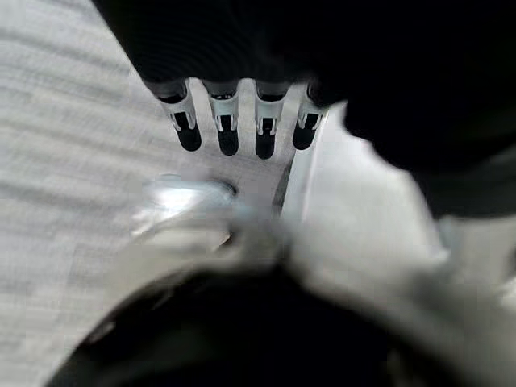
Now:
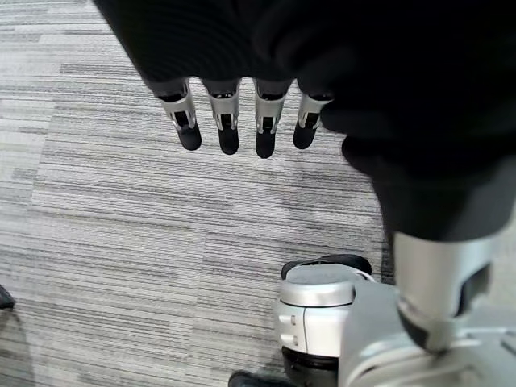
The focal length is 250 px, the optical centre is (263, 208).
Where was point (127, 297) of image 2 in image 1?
out of view
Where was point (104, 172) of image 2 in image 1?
out of view
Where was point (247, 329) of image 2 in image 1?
hidden
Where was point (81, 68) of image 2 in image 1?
out of view
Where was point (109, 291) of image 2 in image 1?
out of view
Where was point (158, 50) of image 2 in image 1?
on the gripper
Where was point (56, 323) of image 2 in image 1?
out of view
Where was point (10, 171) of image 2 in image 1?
out of view
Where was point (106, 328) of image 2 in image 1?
out of view
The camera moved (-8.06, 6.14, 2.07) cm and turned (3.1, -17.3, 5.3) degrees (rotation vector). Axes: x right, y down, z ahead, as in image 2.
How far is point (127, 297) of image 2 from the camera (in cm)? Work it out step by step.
Same point in image 1: out of view, so can't triangulate
Depth ≈ 60.5 cm
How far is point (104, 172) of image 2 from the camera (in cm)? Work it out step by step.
Same point in image 1: out of view, so can't triangulate
Depth ≈ 66.5 cm
